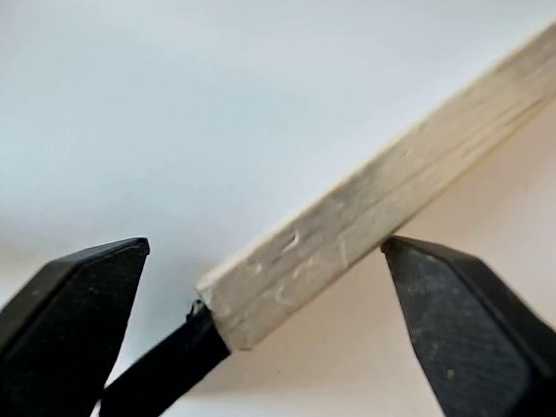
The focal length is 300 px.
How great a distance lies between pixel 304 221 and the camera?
0.085 m

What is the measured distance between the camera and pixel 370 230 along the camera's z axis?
0.090 m

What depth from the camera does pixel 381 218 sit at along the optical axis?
3.59 inches

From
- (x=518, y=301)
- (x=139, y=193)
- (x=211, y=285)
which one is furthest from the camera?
(x=139, y=193)

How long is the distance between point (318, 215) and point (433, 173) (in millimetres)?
42

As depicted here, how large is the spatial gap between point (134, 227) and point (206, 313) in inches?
1.78

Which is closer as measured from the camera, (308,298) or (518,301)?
(518,301)

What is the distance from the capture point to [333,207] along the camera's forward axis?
0.087 m

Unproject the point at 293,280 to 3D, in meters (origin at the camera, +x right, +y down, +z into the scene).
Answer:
(0.004, 0.020, 0.084)

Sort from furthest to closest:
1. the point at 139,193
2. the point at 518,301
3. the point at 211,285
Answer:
the point at 139,193, the point at 211,285, the point at 518,301

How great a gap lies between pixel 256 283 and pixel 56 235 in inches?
2.98

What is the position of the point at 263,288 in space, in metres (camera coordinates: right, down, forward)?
(-0.004, 0.022, 0.082)

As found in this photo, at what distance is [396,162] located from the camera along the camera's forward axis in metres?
0.094

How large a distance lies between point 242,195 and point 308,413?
77mm

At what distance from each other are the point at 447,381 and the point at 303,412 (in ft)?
0.161

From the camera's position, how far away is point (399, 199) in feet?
0.307

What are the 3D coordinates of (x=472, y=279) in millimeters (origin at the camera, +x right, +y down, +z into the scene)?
(40, 15, 62)

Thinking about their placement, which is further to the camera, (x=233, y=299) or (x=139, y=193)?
(x=139, y=193)

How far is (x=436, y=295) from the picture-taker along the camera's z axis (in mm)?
69

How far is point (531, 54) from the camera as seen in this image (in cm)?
11.2

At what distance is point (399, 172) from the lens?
0.310 feet

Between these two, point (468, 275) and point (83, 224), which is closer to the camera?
point (468, 275)

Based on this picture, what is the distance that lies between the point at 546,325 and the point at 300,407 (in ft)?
0.234
